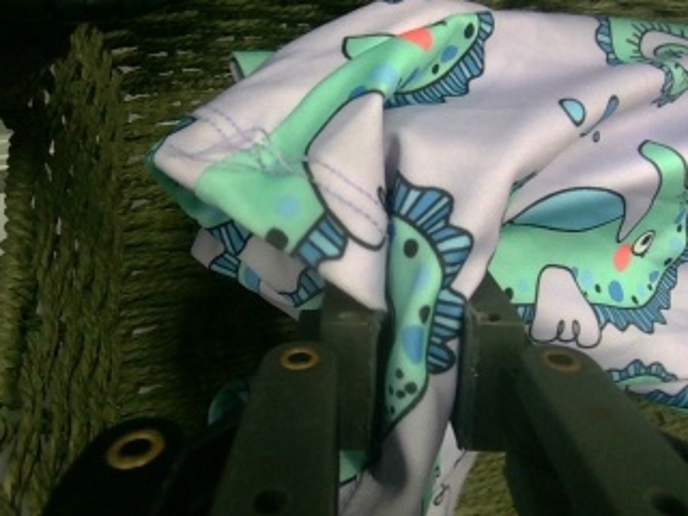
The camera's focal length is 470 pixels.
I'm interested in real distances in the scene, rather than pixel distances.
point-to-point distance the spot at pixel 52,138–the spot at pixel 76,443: 10 centimetres
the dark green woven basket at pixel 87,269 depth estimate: 16 centimetres
